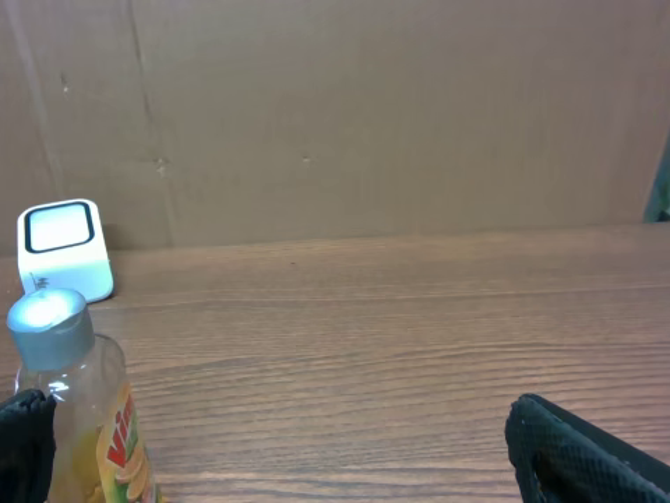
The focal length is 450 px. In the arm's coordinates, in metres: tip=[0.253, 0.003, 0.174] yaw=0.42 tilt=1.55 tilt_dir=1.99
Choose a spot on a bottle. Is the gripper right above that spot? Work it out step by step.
Bottle: pixel (74, 361)
Where the gripper would land: below the picture
Offset right in the picture ≈ -0.095 m
Offset up in the picture ≈ 0.080 m
Picture right, in the arm's axes = (cos(yaw), sin(yaw)) = (cos(0.42), sin(0.42)) = (0.913, 0.408)
Picture up, in the arm's axes = (-sin(yaw), cos(yaw)) = (-0.408, 0.913)
Move = offset right × picture right + offset up × picture up = -0.095 × (0.913, 0.408) + 0.080 × (-0.408, 0.913) = (-0.119, 0.034) m
Goal = tip + move = (0.253, 0.003) + (-0.119, 0.034) = (0.134, 0.037) m
Distance to move = √((-0.119)² + 0.034²) = 0.124 m
Lined up (within 0.02 m)? 0.124 ≥ 0.02, so no
